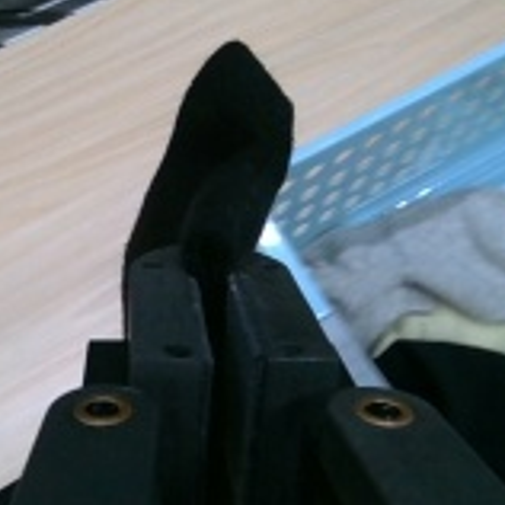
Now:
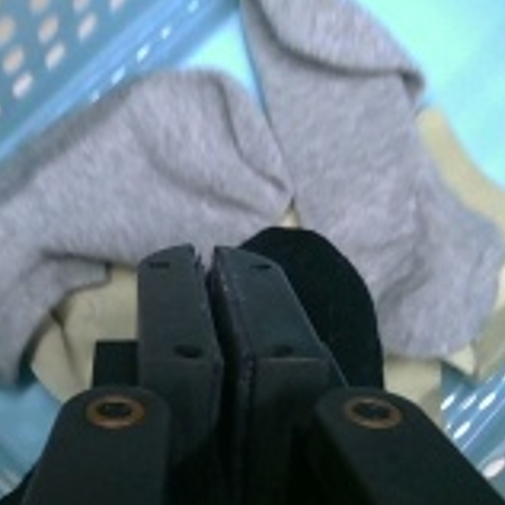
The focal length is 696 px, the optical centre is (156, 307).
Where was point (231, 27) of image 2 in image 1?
out of view
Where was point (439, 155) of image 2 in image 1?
out of view
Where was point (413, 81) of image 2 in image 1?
out of view
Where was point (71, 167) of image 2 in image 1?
[419, 235]
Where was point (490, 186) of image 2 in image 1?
out of view
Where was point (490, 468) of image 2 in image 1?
out of view
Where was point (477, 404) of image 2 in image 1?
out of view
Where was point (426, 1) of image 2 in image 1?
out of view
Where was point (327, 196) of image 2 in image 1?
out of view
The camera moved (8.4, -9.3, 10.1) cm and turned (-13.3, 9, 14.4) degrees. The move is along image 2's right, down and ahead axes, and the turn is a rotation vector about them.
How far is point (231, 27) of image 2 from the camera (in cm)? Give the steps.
Same point in image 1: out of view, so can't triangulate
Depth by eye ≈ 25.8 cm
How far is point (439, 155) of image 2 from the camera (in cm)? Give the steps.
Same point in image 1: out of view, so can't triangulate
Depth by eye ≈ 24.2 cm
